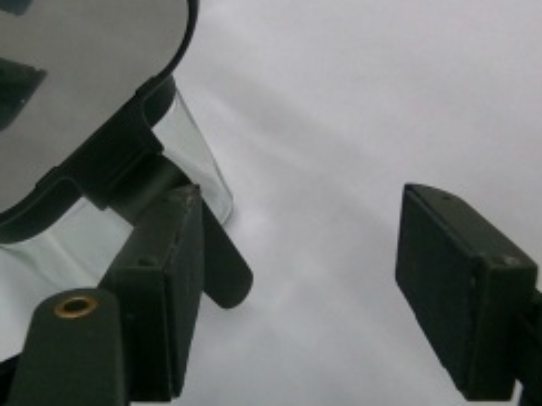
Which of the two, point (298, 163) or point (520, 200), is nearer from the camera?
point (520, 200)

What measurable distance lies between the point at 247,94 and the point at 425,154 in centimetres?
9.1

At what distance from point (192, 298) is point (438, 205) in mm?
48

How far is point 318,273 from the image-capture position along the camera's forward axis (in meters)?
0.176

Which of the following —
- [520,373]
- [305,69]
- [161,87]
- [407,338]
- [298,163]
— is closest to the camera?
[520,373]

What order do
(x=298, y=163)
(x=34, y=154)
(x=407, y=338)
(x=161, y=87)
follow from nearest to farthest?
(x=34, y=154), (x=161, y=87), (x=407, y=338), (x=298, y=163)

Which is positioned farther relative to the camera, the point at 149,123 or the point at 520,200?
the point at 520,200

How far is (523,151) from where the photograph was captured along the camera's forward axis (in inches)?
7.22

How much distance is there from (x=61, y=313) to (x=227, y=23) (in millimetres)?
237

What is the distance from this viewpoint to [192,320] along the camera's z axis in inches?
3.31

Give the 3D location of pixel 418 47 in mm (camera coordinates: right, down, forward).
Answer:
(69, -73, 227)

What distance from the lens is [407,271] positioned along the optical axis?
9.7cm

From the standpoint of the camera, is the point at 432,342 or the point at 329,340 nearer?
the point at 432,342

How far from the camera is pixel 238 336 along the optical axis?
170mm

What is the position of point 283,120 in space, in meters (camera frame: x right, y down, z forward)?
(0.006, -0.038, 0.221)

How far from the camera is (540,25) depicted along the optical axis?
0.217m

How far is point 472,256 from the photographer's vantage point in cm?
7.4

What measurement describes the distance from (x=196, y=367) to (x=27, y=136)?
0.348 feet

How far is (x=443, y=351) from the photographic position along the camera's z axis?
8.2 cm

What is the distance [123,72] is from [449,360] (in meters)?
0.081

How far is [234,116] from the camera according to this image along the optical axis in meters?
0.230

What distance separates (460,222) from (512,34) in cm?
17.4

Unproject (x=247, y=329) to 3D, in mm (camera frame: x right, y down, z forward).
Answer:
(-8, 44, 170)
